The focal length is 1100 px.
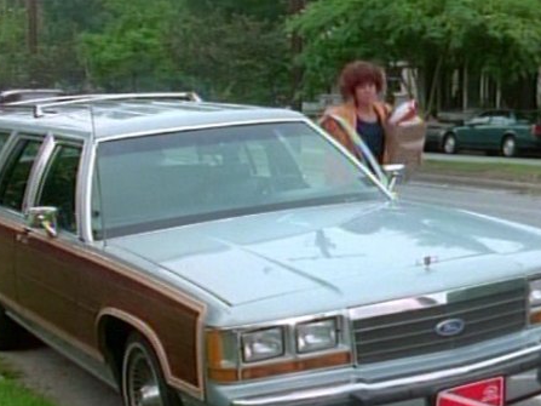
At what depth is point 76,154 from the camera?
5683 millimetres

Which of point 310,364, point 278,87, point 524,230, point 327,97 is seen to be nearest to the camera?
point 310,364

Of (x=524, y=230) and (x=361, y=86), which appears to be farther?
(x=361, y=86)

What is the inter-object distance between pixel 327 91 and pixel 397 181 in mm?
22291

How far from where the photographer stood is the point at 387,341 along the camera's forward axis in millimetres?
4182

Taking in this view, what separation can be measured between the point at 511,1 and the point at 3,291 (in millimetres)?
21251

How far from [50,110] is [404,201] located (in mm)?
2332

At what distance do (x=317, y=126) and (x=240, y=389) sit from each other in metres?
2.54

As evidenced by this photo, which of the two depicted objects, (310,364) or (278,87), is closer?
(310,364)

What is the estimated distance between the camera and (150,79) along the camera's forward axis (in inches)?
1424

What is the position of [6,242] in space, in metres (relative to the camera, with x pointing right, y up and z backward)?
(-1.50, -0.23, -6.27)

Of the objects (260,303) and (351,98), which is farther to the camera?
(351,98)

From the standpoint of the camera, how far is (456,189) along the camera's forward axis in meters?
20.2

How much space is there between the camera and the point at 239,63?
3326 centimetres

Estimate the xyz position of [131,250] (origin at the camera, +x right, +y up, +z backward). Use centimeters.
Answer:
(-62, -21, -490)

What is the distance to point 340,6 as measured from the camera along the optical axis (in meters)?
26.1

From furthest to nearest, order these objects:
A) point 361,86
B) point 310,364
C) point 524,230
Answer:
point 361,86 → point 524,230 → point 310,364

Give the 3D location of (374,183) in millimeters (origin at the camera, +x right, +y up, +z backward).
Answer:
(558, 104, -5911)

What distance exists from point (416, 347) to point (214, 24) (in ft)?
103

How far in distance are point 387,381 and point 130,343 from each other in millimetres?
1279

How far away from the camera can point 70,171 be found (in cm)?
570

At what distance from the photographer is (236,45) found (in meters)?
33.3

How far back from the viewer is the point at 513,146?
30.4 meters
